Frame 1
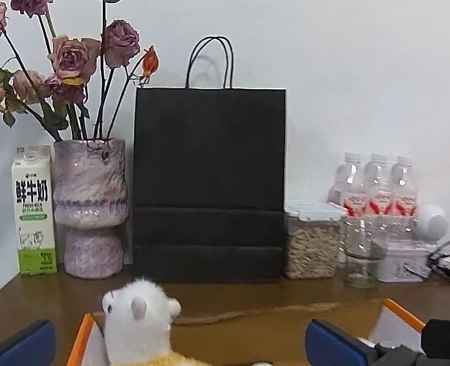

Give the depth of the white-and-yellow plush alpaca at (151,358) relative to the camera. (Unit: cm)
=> 29.4 centimetres.
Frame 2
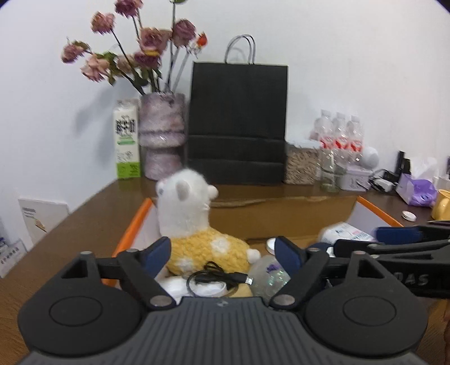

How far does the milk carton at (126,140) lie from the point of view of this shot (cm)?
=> 54.6 centimetres.
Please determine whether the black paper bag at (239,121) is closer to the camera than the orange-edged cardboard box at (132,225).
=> No.
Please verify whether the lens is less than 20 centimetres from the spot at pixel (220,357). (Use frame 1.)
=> No.
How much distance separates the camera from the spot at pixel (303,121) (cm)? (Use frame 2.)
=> 61.6 centimetres.
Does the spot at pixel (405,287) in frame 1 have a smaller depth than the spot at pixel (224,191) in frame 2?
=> No.
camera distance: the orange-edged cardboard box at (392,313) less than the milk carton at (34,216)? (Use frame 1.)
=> Yes.
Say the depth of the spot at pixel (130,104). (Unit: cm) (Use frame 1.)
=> 71.4 centimetres.
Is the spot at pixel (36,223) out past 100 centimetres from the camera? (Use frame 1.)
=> No.
